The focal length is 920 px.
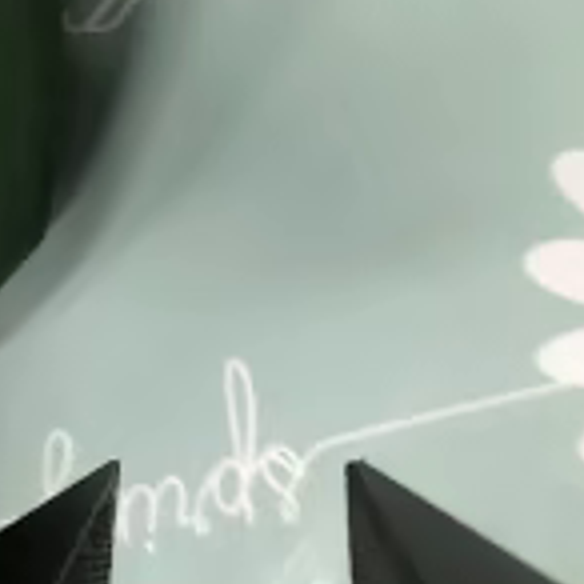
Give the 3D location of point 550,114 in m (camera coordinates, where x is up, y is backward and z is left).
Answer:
(0.036, -0.193, -0.053)

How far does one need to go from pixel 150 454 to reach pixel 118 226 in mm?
68

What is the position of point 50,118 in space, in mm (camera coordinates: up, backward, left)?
(45, -236, 63)

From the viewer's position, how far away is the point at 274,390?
0.24 metres

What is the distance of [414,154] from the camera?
20.7cm

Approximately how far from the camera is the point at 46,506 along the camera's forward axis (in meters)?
0.16

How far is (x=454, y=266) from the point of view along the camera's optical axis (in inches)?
8.28

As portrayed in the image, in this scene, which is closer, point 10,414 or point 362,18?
point 362,18

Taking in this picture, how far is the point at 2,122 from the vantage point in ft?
0.78

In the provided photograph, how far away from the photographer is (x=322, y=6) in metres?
0.21

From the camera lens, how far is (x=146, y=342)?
251 millimetres

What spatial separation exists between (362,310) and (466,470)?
0.05m

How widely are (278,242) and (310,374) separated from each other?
1.38 inches

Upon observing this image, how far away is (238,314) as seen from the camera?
23.6cm

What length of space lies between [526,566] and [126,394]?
142 mm

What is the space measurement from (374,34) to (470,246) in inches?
2.02

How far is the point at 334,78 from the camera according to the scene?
0.687ft

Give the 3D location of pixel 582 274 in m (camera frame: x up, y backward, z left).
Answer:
(0.004, -0.200, -0.061)

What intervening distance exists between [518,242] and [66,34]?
0.12 meters
